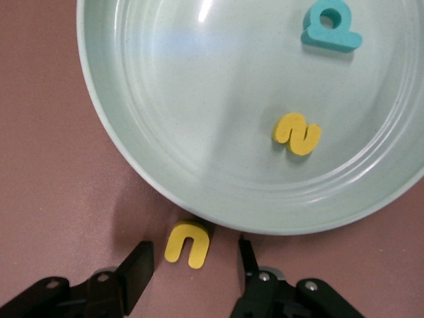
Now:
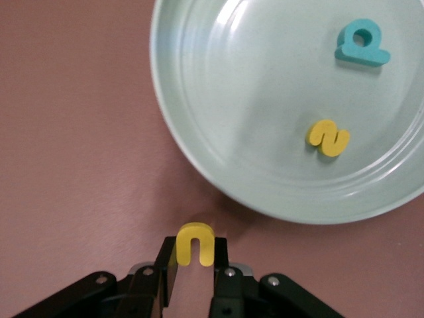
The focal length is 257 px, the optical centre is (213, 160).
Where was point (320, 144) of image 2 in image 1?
[288, 142]
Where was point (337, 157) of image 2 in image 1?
[308, 156]
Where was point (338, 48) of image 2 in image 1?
[305, 31]
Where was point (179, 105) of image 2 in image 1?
[120, 100]
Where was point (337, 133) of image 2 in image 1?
[307, 128]
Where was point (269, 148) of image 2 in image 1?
[230, 148]
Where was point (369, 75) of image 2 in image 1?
[340, 61]
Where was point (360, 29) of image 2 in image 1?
[327, 9]
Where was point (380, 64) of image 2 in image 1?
[352, 49]
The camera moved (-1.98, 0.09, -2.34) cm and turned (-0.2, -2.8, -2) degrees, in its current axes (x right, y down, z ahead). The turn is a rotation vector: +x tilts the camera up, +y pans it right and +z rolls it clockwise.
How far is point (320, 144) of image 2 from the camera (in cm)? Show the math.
In image 1: (288, 142)
Lens distortion: small
Corrected for the turn = (288, 142) rotated by (0.2, 2.8, 2) degrees = (302, 144)
Shift in x = 302 - 320 = -18 px
Pixels from centre = 302 - 213 = 89 px
Depth = (focal length · move right - pixels from centre · move ahead) / shift = (257 · (-1.98) - 89 · (-2.34)) / (-18) = (-508.86 - (-208.26)) / (-18) = -300.6 / (-18) = 16.7 cm
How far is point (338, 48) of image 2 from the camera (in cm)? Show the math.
In image 1: (305, 31)
Lens distortion: small
Corrected for the turn = (305, 31) rotated by (0.2, 2.8, 2) degrees = (324, 31)
Shift in y = 31 - 48 = -17 px
Pixels from centre = 31 - 160 = -129 px
Depth = (focal length · move down - pixels from centre · move ahead) / shift = (257 · 0.09 - (-129) · (-2.34)) / (-17) = (23.13 - 301.86) / (-17) = -278.73 / (-17) = 16.4 cm
